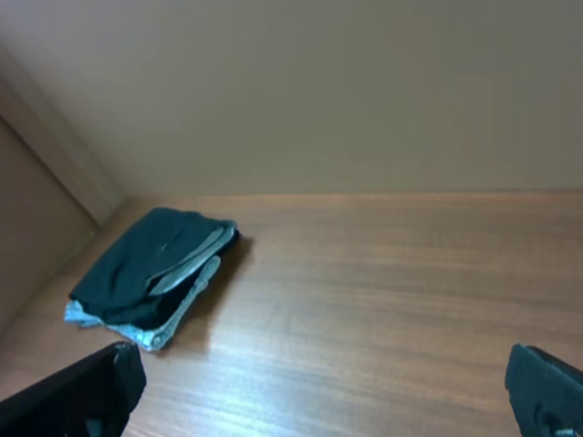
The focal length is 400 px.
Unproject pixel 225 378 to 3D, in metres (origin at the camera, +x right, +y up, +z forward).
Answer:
(-0.097, -0.241, 0.605)

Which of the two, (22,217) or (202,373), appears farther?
(22,217)

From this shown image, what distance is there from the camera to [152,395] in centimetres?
63.1

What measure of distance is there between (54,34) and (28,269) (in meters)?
0.518

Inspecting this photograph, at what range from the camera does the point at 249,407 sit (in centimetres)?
55.9

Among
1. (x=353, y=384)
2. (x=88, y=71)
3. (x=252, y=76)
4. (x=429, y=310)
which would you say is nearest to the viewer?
(x=353, y=384)

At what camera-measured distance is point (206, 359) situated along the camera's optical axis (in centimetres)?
64.5

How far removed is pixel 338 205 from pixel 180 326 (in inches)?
14.65

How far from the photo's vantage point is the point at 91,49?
0.768 metres

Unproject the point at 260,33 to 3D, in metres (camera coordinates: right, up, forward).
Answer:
(-0.047, 0.283, 0.611)

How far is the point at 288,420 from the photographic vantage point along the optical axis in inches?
20.61

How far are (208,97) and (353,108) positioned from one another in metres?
0.277

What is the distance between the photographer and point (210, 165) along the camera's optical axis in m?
0.912

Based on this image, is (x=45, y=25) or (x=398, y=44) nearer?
(x=398, y=44)

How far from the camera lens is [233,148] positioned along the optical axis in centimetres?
84.0

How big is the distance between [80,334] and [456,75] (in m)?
0.811

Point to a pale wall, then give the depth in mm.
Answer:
(364, 82), 608 mm

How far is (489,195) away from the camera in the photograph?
675mm
